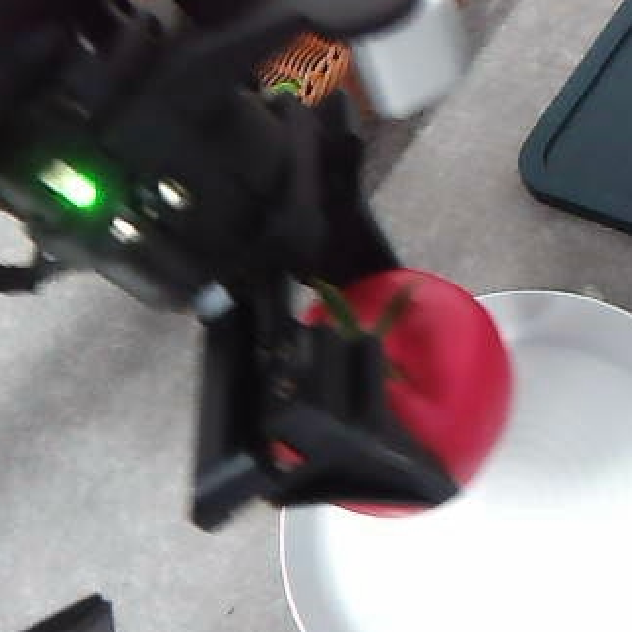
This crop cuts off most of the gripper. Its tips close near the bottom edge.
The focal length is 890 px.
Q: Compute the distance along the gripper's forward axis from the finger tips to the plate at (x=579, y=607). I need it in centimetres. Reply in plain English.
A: The forward distance from the fingertips along the gripper's pointing direction to the plate at (x=579, y=607) is 17.9 cm.
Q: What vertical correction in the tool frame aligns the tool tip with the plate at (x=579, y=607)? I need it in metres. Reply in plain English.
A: The up/down move of the end effector in its own frame that lines it up with the plate at (x=579, y=607) is 0.118 m down.
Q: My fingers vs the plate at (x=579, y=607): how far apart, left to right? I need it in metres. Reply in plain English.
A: Taken left-right from the claw, the plate at (x=579, y=607) is located 0.052 m to the right.
